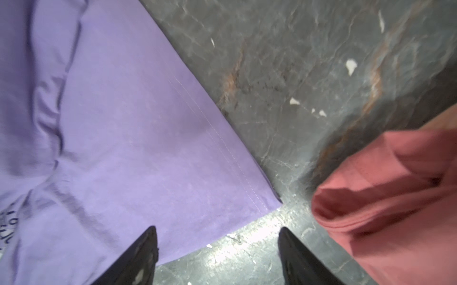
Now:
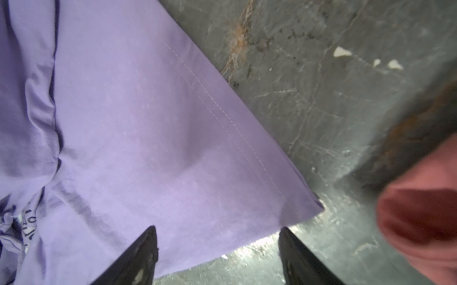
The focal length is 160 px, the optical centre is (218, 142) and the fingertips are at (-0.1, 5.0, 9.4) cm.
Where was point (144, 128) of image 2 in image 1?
[149, 139]
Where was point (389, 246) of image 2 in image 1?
[321, 228]
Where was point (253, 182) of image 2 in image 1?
[235, 184]
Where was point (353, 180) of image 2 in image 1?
[300, 184]
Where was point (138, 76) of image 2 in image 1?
[148, 97]
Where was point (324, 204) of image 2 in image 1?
[282, 200]
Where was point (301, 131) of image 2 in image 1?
[269, 150]
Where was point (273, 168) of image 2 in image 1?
[250, 174]
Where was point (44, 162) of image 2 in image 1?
[44, 163]
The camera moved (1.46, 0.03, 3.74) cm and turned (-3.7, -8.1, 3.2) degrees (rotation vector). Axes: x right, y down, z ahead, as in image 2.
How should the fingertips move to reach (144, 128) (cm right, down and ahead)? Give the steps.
Same point in image 1: (149, 139)
Lens distortion: small
With the camera's turn undone = (149, 139) rotated by (3.7, 8.1, -3.2) degrees = (174, 132)
Parallax in x = 174 - 144 = 30 px
Pixels from centre = 174 - 218 = -44 px
Depth = (focal length * move right - pixels from centre * move ahead) / parallax = (160 * 1.46 - (-44) * 3.74) / 30 = (233.6 - (-164.56)) / 30 = 398.16 / 30 = 13.3 cm
Right of the camera = (x - centre x) * depth / focal length = (144 - 218) * 13.3 / 160 = -6.2 cm
Down from the camera = (y - centre y) * depth / focal length = (128 - 142) * 13.3 / 160 = -1.2 cm
Offset = (right, down, depth) - fingertips = (-6.2, -1.2, 13.3) - (-0.1, 5.0, 9.4) = (-6.1, -6.2, 3.9) cm
Would closing now pinch that exact spot? no
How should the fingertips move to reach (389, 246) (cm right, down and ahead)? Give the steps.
Same point in image 1: (321, 228)
Lens distortion: small
With the camera's turn undone = (321, 228) rotated by (3.7, 8.1, -3.2) degrees = (357, 217)
Parallax in x = 357 - 389 = -32 px
Pixels from centre = 357 - 218 = 139 px
Depth = (focal length * move right - pixels from centre * move ahead) / parallax = (160 * 1.46 - 139 * 3.74) / (-32) = (233.6 - 519.86) / (-32) = -286.26 / (-32) = 8.9 cm
Right of the camera ≈ 9.6 cm
Down from the camera ≈ 5.4 cm
Offset = (right, down, depth) - fingertips = (9.6, 5.4, 8.9) - (-0.1, 5.0, 9.4) = (9.7, 0.4, -0.5) cm
Would closing now pinch that exact spot? no
